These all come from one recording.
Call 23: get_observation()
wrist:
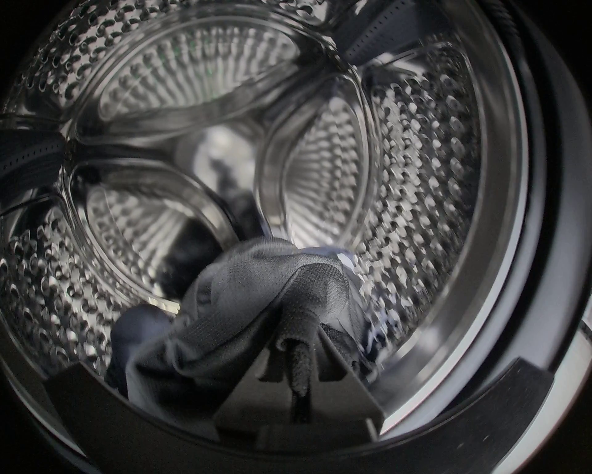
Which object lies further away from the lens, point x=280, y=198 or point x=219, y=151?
Point x=280, y=198, it's more distant.
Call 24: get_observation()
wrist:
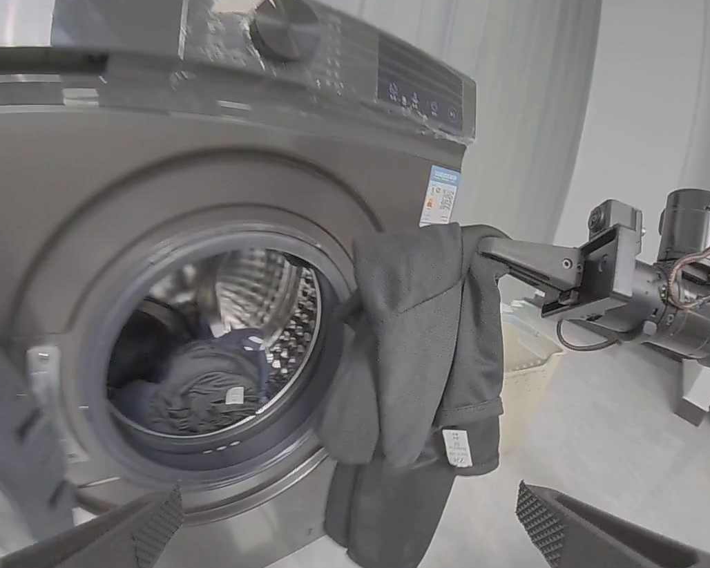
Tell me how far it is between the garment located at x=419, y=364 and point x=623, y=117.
Best guess: 254.0 cm.
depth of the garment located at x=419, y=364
23.6 cm, roughly.
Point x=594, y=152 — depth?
199.3 cm from the camera.
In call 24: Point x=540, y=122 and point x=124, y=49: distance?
~195.3 cm
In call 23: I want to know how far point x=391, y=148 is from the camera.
21.5 cm.
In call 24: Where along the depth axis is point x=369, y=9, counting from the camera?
It's roughly 88.6 cm from the lens.
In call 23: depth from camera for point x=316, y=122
I'd say 19.9 cm.
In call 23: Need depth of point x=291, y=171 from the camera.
Its depth is about 20.0 cm.
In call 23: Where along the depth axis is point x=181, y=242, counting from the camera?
About 18.6 cm from the camera.
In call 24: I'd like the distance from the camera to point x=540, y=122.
165.3 cm, roughly.
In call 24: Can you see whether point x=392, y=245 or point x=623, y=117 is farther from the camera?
I think point x=623, y=117.
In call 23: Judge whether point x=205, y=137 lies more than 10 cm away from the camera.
Yes.
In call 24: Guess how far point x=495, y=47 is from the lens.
It's about 124.8 cm away.
